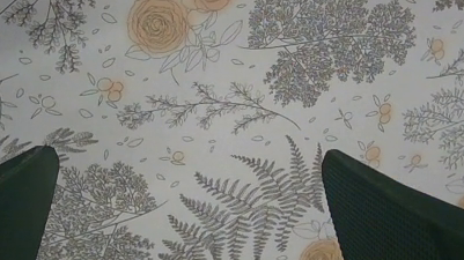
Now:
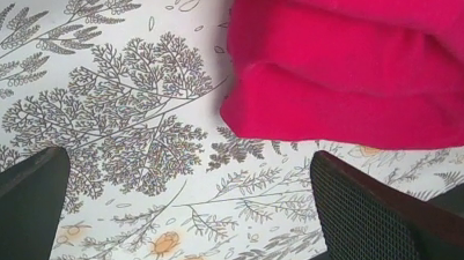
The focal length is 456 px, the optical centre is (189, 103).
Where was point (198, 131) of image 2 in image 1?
[146, 241]
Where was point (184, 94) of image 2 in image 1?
[133, 209]
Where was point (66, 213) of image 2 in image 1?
out of view
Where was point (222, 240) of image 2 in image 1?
out of view
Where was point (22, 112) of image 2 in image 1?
hidden
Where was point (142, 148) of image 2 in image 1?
[99, 251]
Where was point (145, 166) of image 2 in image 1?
out of view
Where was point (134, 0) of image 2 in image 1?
[93, 137]
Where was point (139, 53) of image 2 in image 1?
[96, 175]
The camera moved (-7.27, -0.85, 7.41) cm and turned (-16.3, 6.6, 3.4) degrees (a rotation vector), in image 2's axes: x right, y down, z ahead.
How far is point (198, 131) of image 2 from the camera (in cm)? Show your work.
Match in image 1: (146, 241)
Lens distortion: small
Without the rotation = (146, 241) rotated by (16.3, -6.6, -3.4) degrees = (99, 112)
Disparity in x = 99 - 198 = -99 px
Pixels from centre = 99 - 189 = -90 px
Depth = (focal length * move right - pixels from centre * move ahead) / disparity = (456 * (-7.27) - (-90) * 7.41) / (-99) = (-3315.12 - (-666.9)) / (-99) = -2648.22 / (-99) = 26.7 cm
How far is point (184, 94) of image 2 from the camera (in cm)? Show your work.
Match in image 1: (133, 209)
Lens distortion: small
Without the rotation = (133, 209) rotated by (16.3, -6.6, -3.4) degrees = (83, 83)
Disparity in x = 83 - 184 = -101 px
Pixels from centre = 83 - 189 = -106 px
Depth = (focal length * move right - pixels from centre * move ahead) / disparity = (456 * (-7.27) - (-106) * 7.41) / (-101) = (-3315.12 - (-785.46)) / (-101) = -2529.66 / (-101) = 25.0 cm
